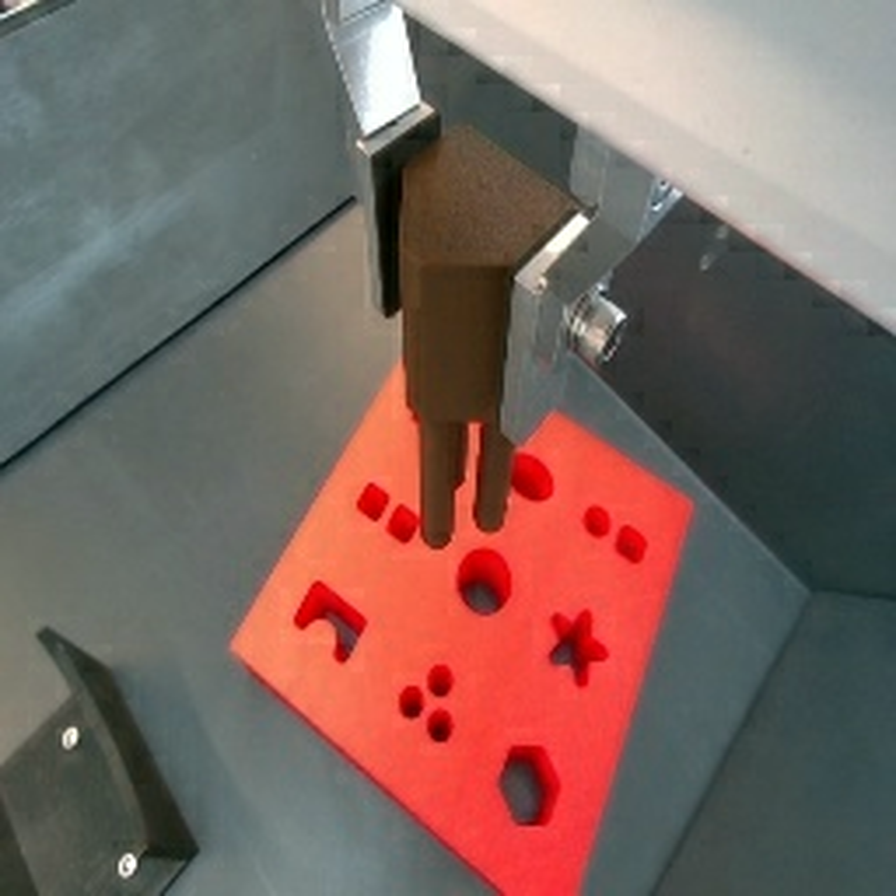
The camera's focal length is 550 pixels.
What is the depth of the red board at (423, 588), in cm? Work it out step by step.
Real size ≈ 23.2 cm
Endpoints: (305, 518), (632, 713)
Size in pixels = √((632 − 305)² + (713 − 518)²) = 381 px
Depth = focal length × real size ÷ size in pixels = 550 × 23.2 ÷ 381 = 33.5 cm
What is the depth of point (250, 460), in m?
0.449
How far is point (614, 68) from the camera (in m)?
0.072
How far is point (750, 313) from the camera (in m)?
0.383
